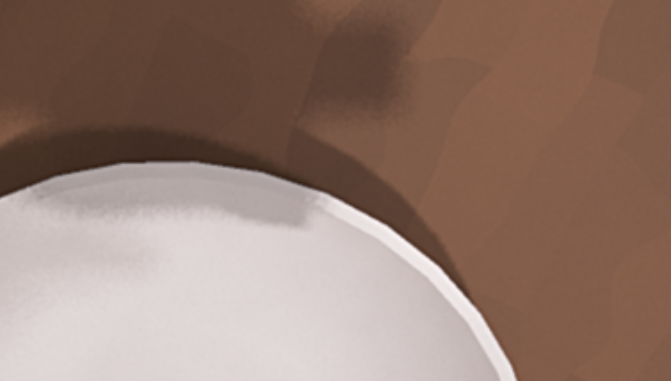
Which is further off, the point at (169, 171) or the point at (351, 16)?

Comparing how far the point at (169, 171) and the point at (351, 16) are from the camera, the farther is the point at (351, 16).

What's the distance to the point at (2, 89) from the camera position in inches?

From the look of it, the point at (2, 89) is 7.1 inches from the camera.

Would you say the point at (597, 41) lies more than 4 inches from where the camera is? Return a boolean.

True

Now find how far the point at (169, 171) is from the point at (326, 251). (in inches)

The Euclidean distance from the point at (326, 251) to the point at (169, 171) measures 1.5 inches.

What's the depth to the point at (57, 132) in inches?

The distance between the lens and the point at (57, 132) is 7.2 inches.

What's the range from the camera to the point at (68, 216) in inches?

From the viewpoint of this photo, the point at (68, 216) is 6.5 inches away.

